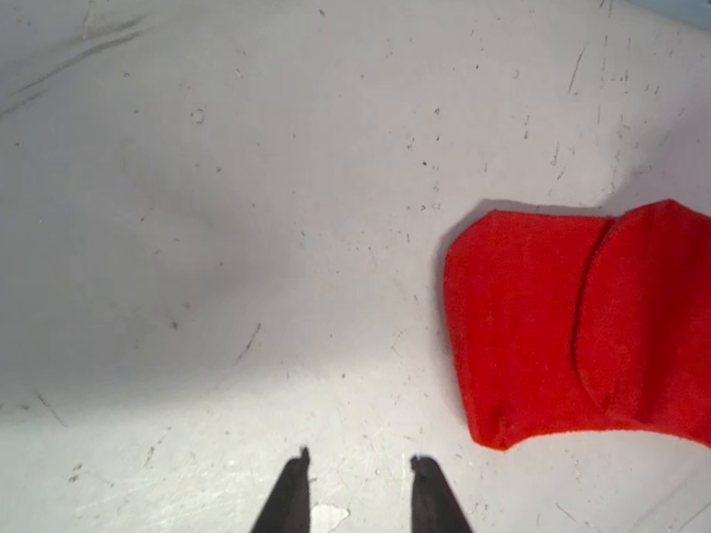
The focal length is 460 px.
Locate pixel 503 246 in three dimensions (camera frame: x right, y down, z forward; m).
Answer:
(0.055, -0.007, 0.169)

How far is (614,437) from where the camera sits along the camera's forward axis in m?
0.196

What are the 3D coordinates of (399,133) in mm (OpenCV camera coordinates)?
(15, -43, 156)

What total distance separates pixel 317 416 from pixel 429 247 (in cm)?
6.5

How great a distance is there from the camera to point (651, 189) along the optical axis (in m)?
0.190

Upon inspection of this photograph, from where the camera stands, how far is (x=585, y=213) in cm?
18.2

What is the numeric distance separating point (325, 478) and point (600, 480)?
0.117 metres

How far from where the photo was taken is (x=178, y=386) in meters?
0.144

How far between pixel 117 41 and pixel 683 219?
0.211m

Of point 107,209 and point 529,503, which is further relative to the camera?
point 529,503

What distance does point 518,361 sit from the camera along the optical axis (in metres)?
0.176

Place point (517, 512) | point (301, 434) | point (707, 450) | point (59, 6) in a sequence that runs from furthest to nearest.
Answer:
point (707, 450) > point (517, 512) > point (301, 434) > point (59, 6)

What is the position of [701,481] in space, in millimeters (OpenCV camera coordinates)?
(157, 90, 213)

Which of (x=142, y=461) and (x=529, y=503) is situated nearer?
(x=142, y=461)

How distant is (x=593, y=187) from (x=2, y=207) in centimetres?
19.9

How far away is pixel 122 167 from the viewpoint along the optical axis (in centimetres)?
13.3

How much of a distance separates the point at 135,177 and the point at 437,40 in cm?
10.8

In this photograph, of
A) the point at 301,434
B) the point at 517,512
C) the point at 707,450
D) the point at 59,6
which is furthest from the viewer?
the point at 707,450

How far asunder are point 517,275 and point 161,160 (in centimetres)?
12.7

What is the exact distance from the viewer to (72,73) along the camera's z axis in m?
0.127

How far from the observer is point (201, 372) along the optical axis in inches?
5.73

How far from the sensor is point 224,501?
0.497 feet

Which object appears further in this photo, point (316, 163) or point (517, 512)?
point (517, 512)
